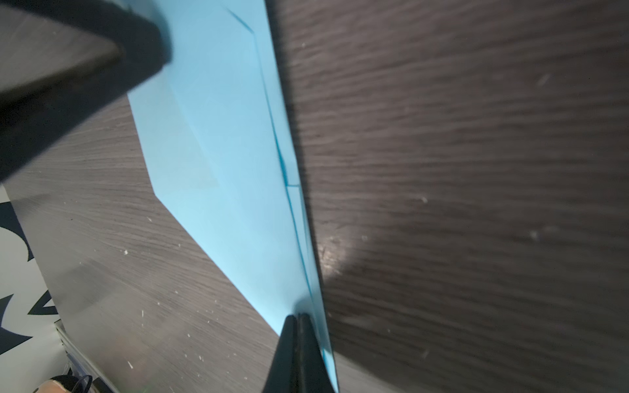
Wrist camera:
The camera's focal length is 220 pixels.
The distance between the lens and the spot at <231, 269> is one hundred ten millimetres.
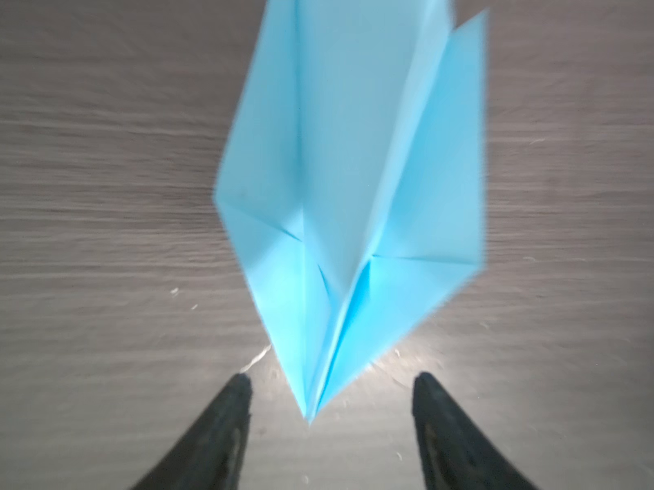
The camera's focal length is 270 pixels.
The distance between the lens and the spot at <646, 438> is two hundred millimetres.
